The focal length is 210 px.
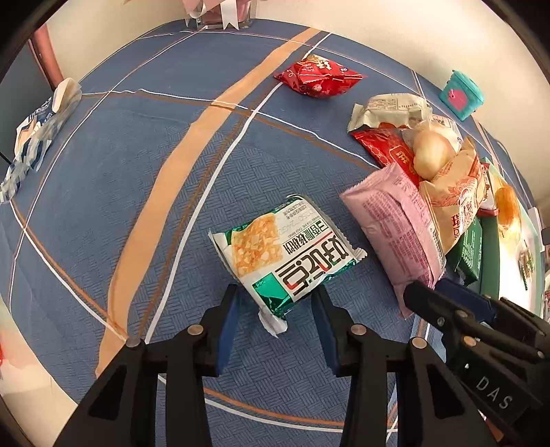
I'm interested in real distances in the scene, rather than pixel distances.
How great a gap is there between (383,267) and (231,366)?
13.4 centimetres

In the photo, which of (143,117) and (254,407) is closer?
(254,407)

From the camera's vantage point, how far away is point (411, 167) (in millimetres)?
175

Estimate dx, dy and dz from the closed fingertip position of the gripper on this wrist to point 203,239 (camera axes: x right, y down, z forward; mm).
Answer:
(-50, -33, 13)

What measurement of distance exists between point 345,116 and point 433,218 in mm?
146

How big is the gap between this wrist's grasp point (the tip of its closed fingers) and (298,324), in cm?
3.0

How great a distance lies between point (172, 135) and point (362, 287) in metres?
0.212

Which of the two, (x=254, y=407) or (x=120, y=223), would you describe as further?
(x=120, y=223)

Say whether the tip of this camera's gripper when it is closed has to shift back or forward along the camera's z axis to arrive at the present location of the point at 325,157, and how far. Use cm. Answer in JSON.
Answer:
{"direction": "forward", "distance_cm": 4.8}

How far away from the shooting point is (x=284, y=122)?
0.183m

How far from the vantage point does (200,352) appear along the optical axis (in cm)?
6.8

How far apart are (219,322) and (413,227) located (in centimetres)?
13.0

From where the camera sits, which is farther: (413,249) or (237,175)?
(237,175)

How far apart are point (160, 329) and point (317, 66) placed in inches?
10.73

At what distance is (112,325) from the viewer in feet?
0.377

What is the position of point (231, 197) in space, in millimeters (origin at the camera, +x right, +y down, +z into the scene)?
(-32, -29, 155)

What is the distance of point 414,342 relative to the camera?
0.064m

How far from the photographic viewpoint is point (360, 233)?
0.159 metres

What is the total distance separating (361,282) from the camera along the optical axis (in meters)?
0.146

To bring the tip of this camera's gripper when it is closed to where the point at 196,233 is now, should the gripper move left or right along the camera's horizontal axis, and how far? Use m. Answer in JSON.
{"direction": "left", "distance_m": 0.055}

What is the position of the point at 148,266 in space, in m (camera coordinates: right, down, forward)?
(-0.091, 0.022, 0.133)

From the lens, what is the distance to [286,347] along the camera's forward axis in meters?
0.128

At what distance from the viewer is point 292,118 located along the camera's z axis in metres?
0.186

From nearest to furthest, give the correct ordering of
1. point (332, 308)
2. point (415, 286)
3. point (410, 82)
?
1. point (332, 308)
2. point (415, 286)
3. point (410, 82)

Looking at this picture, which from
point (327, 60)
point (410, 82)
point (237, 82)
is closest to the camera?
point (327, 60)

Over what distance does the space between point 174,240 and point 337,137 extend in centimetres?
17.5

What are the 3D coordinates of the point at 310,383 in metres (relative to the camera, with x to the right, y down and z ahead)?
(0.026, 0.104, 0.122)
